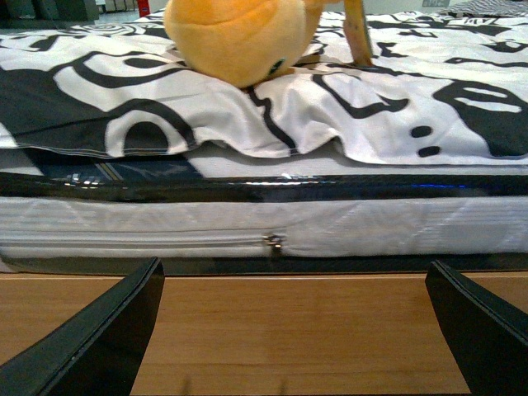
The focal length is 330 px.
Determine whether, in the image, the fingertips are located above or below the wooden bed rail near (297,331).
Above.

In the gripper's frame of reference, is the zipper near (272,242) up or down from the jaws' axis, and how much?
7.6 cm down.

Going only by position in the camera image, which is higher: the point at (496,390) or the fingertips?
The fingertips.

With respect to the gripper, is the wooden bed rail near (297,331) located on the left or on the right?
Right.

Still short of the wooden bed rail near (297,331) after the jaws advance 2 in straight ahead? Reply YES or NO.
YES.

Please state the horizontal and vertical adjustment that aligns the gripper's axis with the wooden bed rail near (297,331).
2.0 cm to the right and 16.2 cm down.

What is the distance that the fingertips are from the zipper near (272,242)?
13.9 cm.

